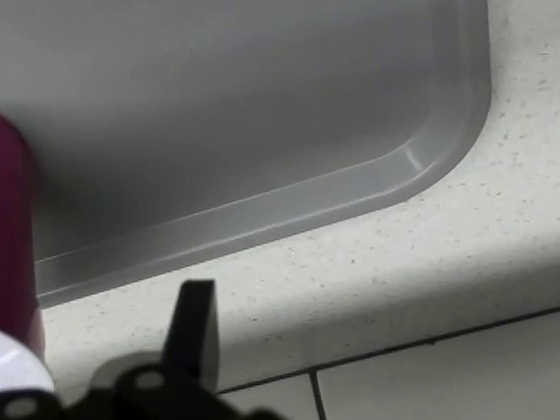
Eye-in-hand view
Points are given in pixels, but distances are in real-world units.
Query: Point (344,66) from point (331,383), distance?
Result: That's roughly 241 mm.
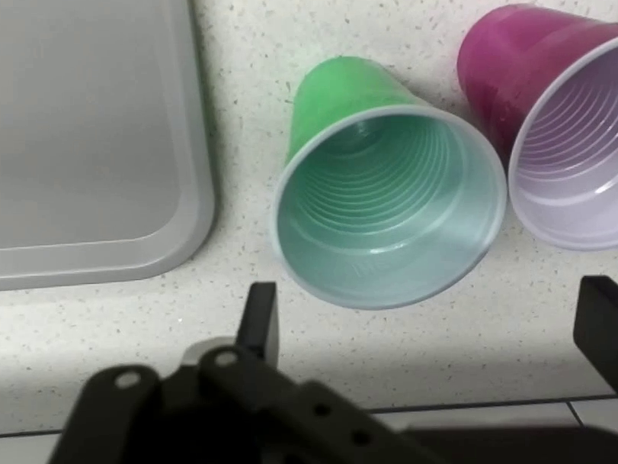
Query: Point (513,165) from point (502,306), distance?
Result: That's roughly 229 mm.
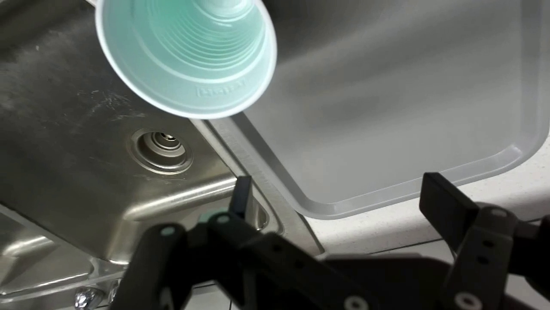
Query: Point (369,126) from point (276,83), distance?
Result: That's roughly 118 mm.
